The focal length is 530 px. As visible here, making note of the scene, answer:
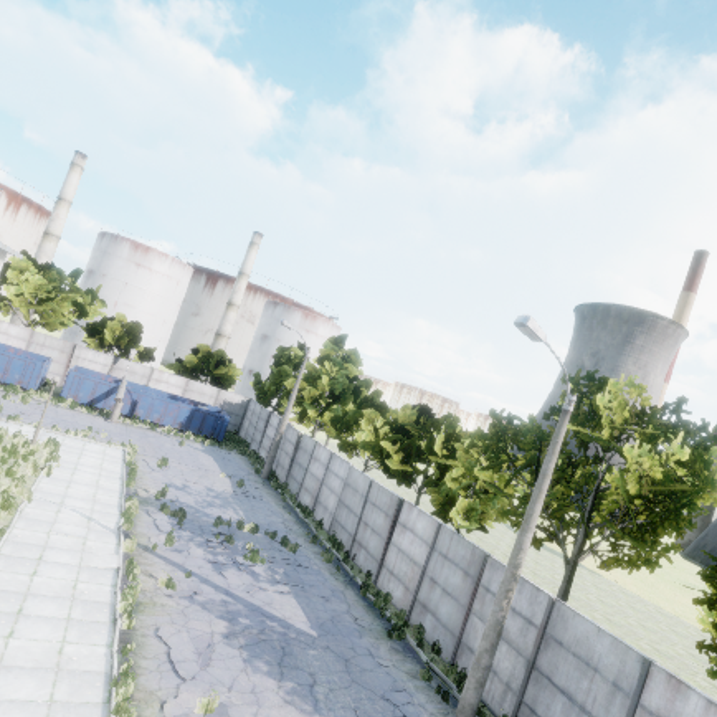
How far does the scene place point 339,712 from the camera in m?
11.8

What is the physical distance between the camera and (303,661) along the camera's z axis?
44.5 ft

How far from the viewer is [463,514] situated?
85.5ft

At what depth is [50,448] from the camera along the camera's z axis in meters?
24.8

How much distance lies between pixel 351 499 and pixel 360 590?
6146mm

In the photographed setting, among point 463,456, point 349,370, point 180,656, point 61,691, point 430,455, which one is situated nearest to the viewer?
point 61,691

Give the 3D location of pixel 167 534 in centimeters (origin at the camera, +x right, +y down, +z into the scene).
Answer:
(-669, 630, 1866)

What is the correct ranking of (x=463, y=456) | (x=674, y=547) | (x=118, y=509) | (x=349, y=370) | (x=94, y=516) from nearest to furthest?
(x=674, y=547)
(x=94, y=516)
(x=118, y=509)
(x=463, y=456)
(x=349, y=370)

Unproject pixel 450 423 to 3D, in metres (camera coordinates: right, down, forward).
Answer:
(5.89, 4.29, 33.10)

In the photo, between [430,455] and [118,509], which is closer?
[118,509]

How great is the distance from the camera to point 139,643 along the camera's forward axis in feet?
40.0

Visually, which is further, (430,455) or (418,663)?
(430,455)

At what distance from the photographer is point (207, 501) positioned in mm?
25494

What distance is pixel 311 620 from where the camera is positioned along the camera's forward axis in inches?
636

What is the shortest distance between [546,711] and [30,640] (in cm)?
1202

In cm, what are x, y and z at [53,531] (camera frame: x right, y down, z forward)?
(-948, 548, 1672)

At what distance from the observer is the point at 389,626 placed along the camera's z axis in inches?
688

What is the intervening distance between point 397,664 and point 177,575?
286 inches

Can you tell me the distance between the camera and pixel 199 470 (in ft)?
103

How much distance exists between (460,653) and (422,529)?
479 cm

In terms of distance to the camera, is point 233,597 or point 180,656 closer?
point 180,656

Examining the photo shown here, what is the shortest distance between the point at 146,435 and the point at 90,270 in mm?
47256

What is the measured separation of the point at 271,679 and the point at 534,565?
28.1 metres
